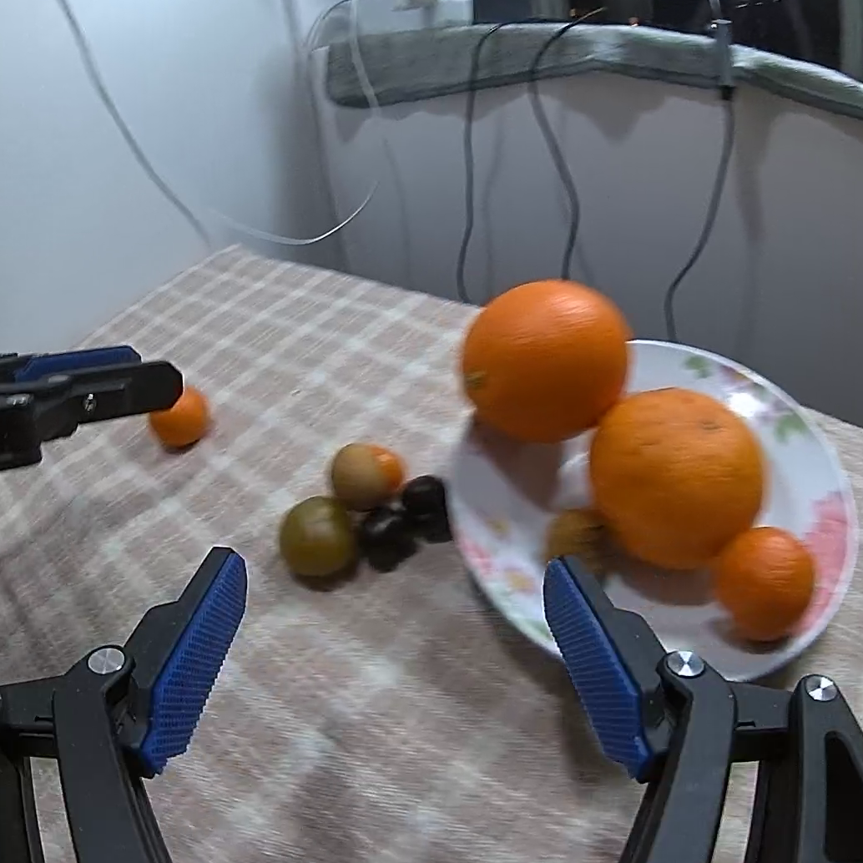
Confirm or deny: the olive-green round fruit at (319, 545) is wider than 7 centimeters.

no

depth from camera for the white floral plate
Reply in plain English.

Somewhere near 20.6 centimeters.

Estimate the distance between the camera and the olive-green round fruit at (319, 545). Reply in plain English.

About 19.9 centimeters from the camera.

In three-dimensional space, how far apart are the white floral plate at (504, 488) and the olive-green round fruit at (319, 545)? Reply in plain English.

Around 7.8 centimeters, point to point.

